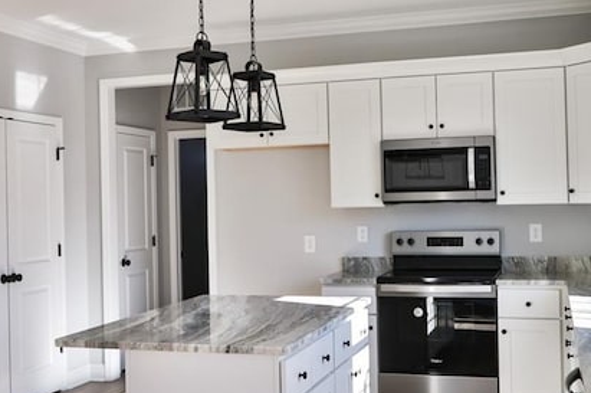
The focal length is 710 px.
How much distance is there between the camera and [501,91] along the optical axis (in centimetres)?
440

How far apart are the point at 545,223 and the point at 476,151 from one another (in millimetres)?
715

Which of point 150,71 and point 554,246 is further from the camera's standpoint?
point 150,71

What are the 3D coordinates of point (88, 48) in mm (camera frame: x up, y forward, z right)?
(1159, 5616, -1618)

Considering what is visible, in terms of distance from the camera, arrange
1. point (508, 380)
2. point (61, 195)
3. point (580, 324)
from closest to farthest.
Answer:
1. point (580, 324)
2. point (508, 380)
3. point (61, 195)

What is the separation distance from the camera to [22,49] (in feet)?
16.5

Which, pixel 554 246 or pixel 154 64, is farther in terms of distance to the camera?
pixel 154 64

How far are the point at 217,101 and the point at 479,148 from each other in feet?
6.01

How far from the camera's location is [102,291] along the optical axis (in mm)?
5599

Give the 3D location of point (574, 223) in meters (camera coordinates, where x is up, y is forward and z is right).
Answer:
(-0.18, 4.59, 1.81)

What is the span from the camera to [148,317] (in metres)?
3.08

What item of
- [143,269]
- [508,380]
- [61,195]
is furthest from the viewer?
[143,269]

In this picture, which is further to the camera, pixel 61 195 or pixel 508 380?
pixel 61 195

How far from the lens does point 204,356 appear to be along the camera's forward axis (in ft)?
8.49

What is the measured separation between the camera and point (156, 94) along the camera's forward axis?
6.66 m

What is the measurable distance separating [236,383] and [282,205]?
108 inches

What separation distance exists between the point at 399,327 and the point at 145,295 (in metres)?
2.81

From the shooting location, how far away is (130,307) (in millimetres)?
6169

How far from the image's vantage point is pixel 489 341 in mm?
4245

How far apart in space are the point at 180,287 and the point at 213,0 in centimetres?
316

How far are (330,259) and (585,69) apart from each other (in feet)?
6.96

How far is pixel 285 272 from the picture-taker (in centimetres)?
524

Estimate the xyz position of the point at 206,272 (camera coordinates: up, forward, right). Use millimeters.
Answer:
(-752, 7082, -878)
